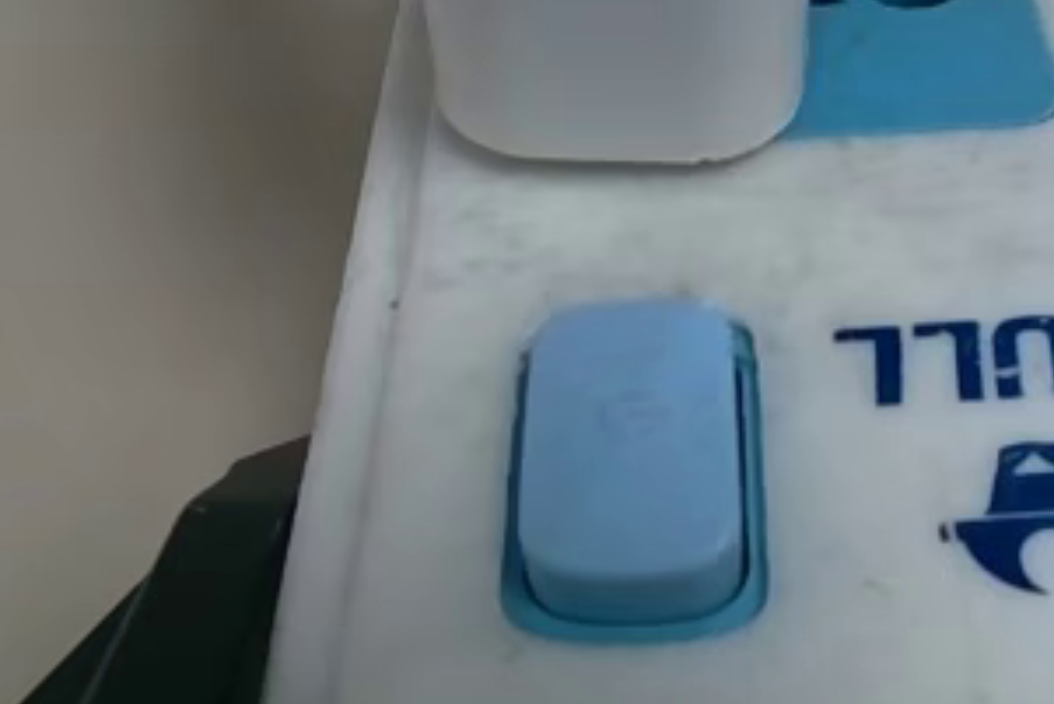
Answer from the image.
Looking at the blue switch, how wide is it?
1.2 cm
